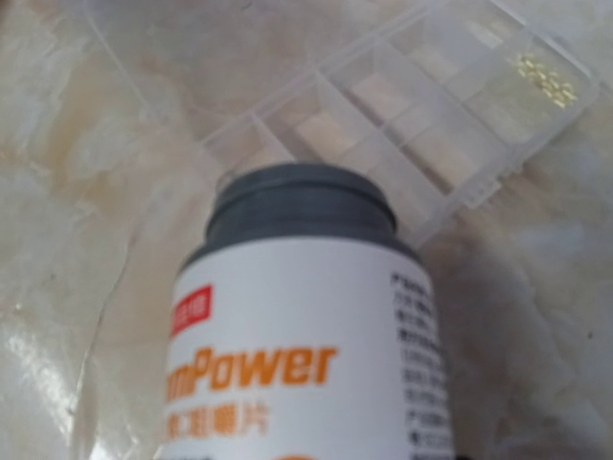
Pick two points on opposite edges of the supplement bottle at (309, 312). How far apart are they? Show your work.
Real size ≈ 4.7 cm
Edge pixels: (172, 312), (435, 312)
Apparent size = 435 - 172 = 263 px
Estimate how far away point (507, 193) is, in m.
0.150
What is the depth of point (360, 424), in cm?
6.3
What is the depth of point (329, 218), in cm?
8.3
